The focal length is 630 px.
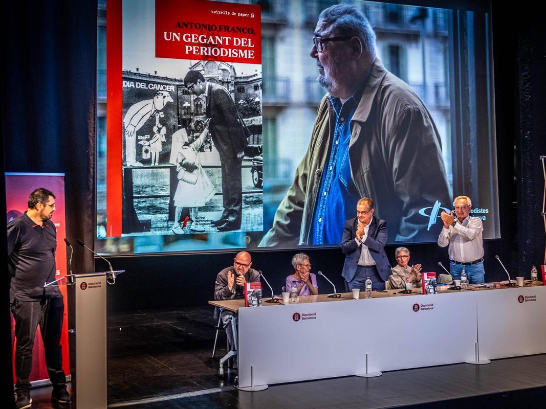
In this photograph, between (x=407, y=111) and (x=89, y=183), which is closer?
(x=89, y=183)

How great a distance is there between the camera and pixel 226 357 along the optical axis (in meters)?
4.87

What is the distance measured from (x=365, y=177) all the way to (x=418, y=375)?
2.70 meters

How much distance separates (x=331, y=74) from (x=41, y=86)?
3080mm

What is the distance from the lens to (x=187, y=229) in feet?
20.6

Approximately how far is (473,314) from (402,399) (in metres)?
1.31

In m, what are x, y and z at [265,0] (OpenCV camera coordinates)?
(-0.08, -2.14, 6.61)

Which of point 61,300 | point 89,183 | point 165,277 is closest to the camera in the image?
point 61,300

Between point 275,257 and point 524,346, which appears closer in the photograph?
point 524,346

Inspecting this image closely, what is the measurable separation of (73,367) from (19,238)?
0.98m

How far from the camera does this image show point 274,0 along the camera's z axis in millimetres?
6641

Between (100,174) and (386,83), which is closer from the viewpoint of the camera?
(100,174)

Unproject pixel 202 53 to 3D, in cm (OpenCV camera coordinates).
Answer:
(-70, -151, 630)

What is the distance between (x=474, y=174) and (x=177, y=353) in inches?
160

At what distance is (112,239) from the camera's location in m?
5.99

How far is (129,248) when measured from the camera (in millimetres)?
6068

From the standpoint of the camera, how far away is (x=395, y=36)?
23.5ft

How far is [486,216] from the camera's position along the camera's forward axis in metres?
7.51

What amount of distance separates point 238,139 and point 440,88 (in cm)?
258

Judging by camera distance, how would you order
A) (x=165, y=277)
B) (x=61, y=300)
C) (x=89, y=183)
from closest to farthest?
1. (x=61, y=300)
2. (x=89, y=183)
3. (x=165, y=277)

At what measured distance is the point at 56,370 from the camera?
14.1 ft

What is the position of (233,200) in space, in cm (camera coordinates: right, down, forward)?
(-41, -4, 643)

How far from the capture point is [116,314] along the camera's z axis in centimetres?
638
